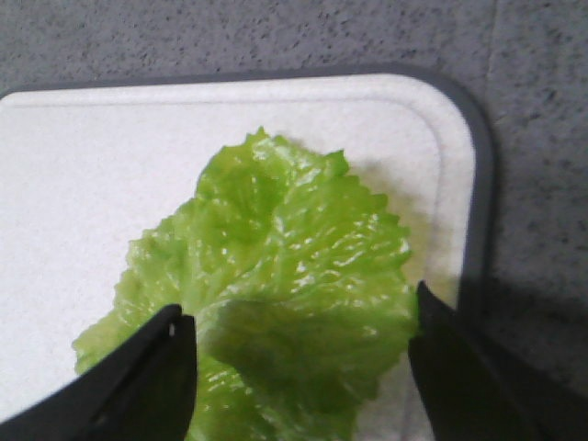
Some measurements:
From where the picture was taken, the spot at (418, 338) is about 0.11 m away.
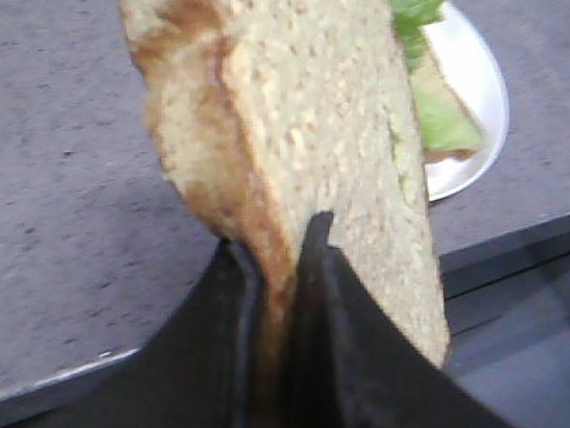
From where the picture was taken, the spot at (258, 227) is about 0.11 m away.
